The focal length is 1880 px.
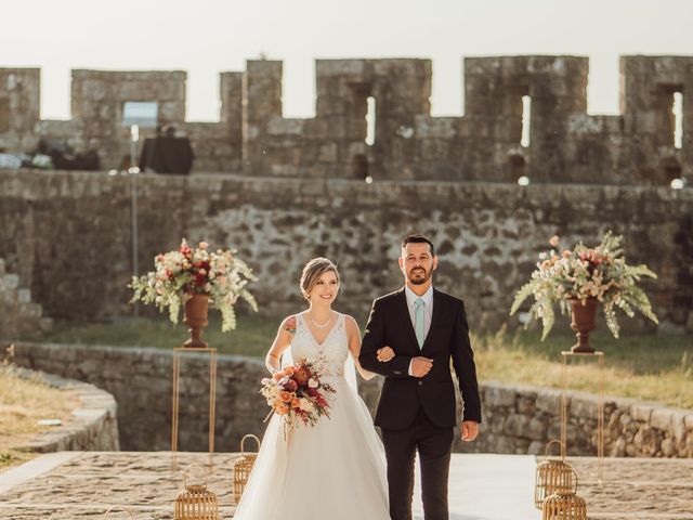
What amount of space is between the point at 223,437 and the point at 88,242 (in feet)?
15.6

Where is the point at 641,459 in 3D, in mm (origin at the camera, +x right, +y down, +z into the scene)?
(2604, 1763, 16609)

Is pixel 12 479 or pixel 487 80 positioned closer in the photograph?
pixel 12 479

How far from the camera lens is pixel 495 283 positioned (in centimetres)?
2586

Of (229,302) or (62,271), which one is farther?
(62,271)

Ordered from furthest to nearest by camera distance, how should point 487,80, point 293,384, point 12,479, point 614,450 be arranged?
point 487,80 > point 614,450 > point 12,479 > point 293,384

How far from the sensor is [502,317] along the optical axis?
1014 inches

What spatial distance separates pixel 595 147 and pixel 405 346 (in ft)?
52.3

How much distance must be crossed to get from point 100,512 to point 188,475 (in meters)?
2.32

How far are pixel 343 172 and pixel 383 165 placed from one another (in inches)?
23.4

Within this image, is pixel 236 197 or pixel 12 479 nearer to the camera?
pixel 12 479

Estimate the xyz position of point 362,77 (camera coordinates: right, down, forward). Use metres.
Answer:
(0.23, -2.62, 26.98)

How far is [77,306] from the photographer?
27078mm

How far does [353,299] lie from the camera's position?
85.6 ft

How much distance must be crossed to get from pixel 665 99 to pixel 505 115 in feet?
7.36

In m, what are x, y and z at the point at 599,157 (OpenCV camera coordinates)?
(3.55, -1.44, 26.45)

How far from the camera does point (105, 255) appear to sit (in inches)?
1062

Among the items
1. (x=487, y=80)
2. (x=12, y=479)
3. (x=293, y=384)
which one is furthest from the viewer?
(x=487, y=80)

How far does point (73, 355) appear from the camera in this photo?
80.1 feet

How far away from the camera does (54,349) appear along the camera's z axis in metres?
24.5

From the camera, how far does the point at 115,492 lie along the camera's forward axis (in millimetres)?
14484

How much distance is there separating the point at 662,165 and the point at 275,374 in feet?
51.9

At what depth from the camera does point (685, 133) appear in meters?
26.1
